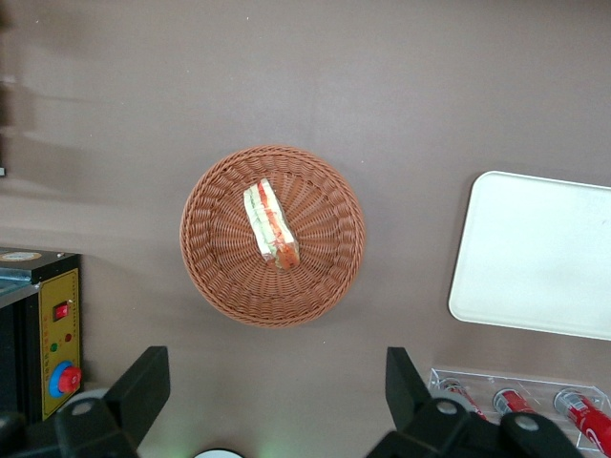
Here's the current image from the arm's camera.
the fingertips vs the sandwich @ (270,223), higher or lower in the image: lower
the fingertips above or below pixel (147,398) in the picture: above
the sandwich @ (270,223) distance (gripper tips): 38.0 centimeters
